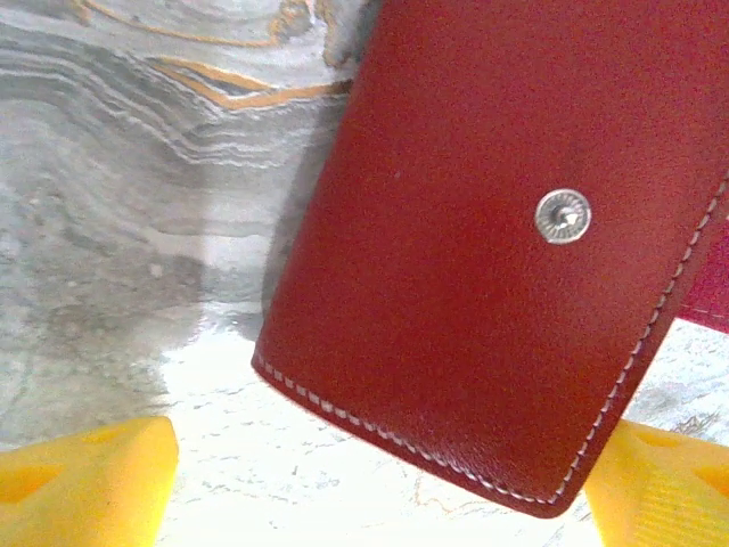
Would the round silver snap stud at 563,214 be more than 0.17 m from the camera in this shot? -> no
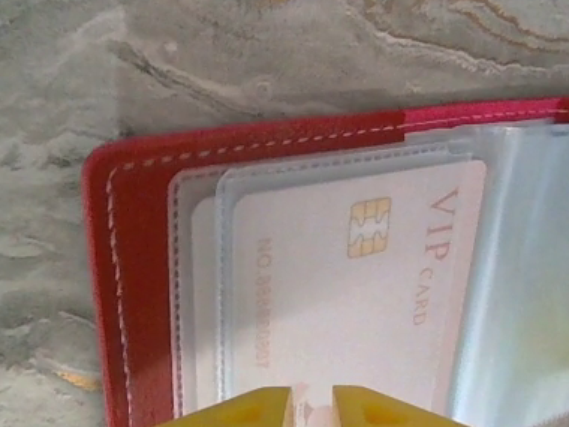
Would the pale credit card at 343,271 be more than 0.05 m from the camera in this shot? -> yes
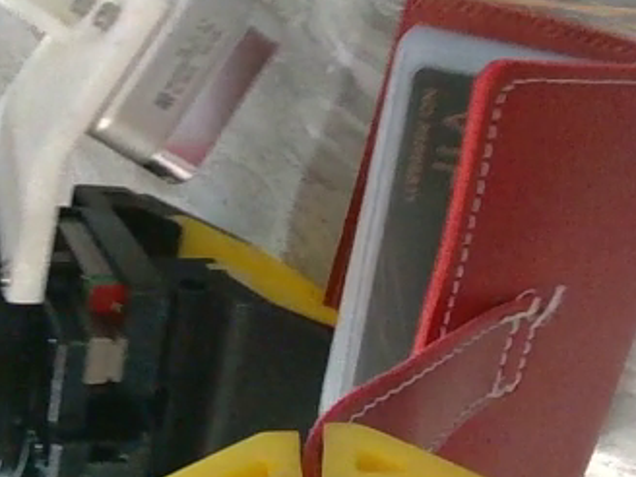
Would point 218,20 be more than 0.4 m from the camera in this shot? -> no
